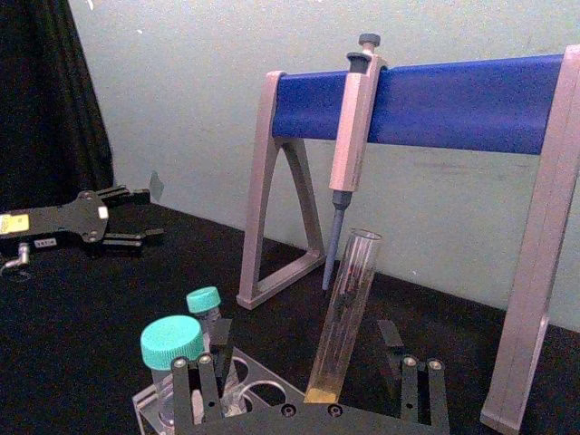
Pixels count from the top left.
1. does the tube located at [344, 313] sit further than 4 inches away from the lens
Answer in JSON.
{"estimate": true}
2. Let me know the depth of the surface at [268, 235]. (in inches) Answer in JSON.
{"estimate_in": 24.9}
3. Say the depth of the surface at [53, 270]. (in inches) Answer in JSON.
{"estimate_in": 21.5}
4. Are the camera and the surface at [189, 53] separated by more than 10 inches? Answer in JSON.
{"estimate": true}
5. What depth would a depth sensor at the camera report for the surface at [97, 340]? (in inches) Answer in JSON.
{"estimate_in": 15.2}
